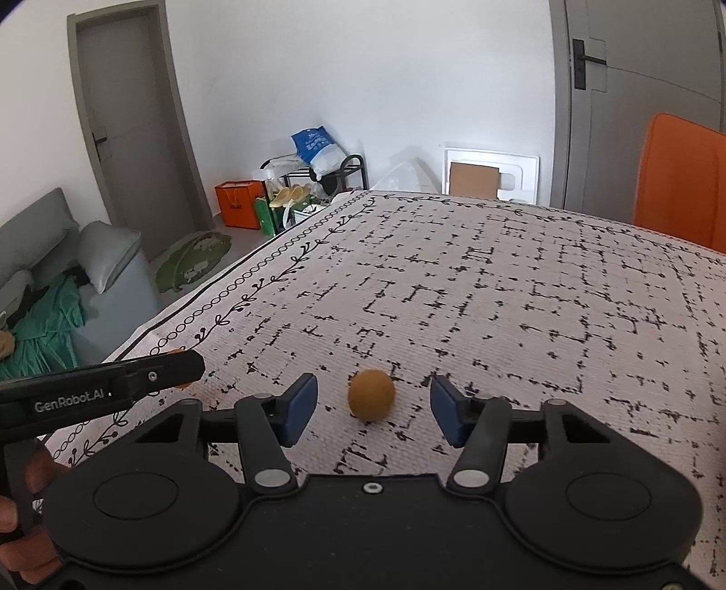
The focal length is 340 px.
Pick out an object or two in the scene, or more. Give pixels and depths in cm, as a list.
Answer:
- dull brown-orange round fruit [371,395]: 17.1 cm
- tablecloth [499,290]: 25.2 cm
- grey sofa [112,314]: 117.9 cm

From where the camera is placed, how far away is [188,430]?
7.0 cm

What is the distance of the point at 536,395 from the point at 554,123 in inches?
59.32

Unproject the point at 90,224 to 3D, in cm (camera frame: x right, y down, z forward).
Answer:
(-165.4, -44.1, 142.9)

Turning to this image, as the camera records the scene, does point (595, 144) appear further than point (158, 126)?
No

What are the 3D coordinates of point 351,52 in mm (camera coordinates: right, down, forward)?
(-111, -1288, 1426)

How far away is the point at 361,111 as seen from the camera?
64.06 inches

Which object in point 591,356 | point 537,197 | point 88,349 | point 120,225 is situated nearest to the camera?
point 591,356

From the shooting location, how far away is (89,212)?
1.58 m

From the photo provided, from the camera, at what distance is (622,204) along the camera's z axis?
1.20m

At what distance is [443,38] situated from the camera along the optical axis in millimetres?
1196

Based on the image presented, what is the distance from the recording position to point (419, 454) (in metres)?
0.16

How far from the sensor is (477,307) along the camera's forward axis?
0.24 m

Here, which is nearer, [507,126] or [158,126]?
[507,126]

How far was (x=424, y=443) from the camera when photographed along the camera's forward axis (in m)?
0.16

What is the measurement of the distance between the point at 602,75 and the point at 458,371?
153.8 cm

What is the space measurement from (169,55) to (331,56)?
4.257 feet

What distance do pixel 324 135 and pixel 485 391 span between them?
1.89 meters
